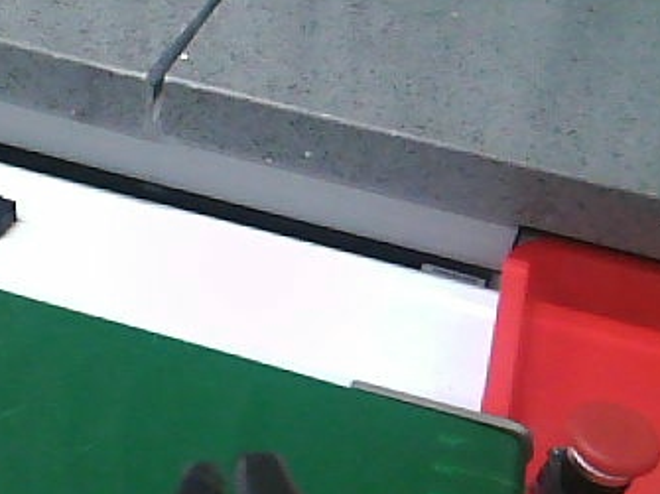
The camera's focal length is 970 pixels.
Guess how far the point at <538, 217> is from the lens. Round it.
55 centimeters

Is the point at <324, 126> at less than 80 centimeters from the camera? (yes/no)
yes

Estimate how far from the lens the point at <483, 99> is. Round it.
59 centimeters

How far off is the point at <142, 156> from whoever took this picture? Round it.
60 centimeters

Is the point at <69, 60> less than 30 centimeters away from where the picture was taken? (yes/no)
no

I want to know how far the point at <566, 264> is from the camera. Round it.
58 centimeters

How far is the point at <158, 278> from me, looking through this camera? Round it.
56 centimeters

Let me check the distance from the point at <324, 126> to the point at <566, 264>. Round it.
16 centimeters

